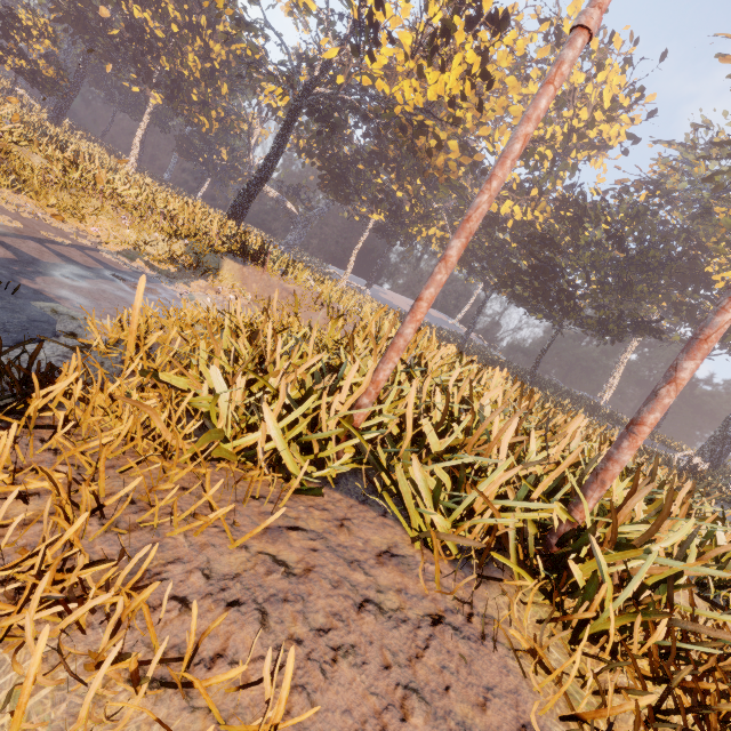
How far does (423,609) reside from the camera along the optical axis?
2334 mm

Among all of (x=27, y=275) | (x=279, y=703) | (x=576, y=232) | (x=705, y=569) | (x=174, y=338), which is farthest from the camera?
(x=576, y=232)

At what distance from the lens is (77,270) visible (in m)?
8.35

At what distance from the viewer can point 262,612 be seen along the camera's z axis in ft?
6.28

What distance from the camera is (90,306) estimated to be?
6.92 metres

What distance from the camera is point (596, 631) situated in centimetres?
249

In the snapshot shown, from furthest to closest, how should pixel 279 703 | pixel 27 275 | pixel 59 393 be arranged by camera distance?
pixel 27 275, pixel 59 393, pixel 279 703

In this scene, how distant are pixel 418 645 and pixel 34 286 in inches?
320

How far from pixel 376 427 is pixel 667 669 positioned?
2827 mm

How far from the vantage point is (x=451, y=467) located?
329cm

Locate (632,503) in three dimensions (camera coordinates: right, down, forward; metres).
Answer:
(2.17, 1.12, 2.97)

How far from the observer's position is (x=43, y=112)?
42562mm

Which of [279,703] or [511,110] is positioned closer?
[279,703]

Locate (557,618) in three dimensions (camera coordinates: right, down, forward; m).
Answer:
(1.30, 1.71, 2.47)

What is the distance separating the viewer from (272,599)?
6.58ft

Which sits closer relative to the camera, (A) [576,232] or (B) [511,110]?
(B) [511,110]

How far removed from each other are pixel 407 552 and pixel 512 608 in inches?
31.4

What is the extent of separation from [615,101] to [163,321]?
53.1 meters

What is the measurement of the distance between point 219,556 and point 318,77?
29520mm

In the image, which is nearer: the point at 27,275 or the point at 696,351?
the point at 696,351

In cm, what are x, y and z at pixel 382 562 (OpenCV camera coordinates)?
(12, 143, 265)

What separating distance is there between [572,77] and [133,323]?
47.1m

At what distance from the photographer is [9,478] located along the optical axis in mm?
2082
